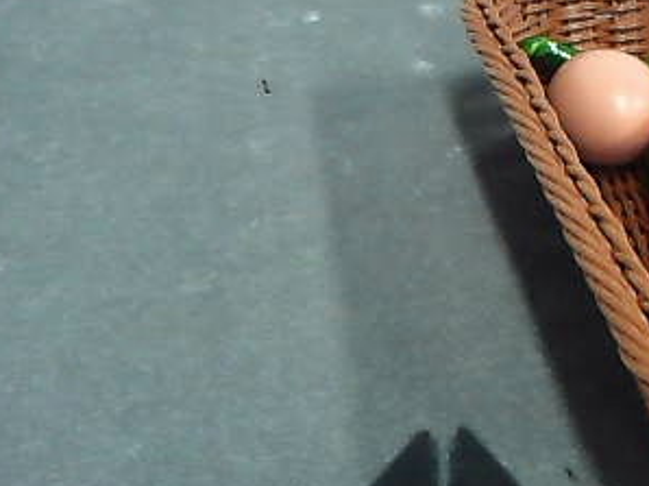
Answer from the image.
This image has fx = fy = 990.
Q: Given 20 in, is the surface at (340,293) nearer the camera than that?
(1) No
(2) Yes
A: 2
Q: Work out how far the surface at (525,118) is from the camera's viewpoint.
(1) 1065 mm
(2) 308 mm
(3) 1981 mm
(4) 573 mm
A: 2
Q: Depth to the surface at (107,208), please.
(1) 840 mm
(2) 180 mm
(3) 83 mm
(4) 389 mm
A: 4
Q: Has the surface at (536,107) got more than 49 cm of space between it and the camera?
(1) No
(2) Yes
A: 1
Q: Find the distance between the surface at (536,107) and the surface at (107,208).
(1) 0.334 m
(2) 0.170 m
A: 2
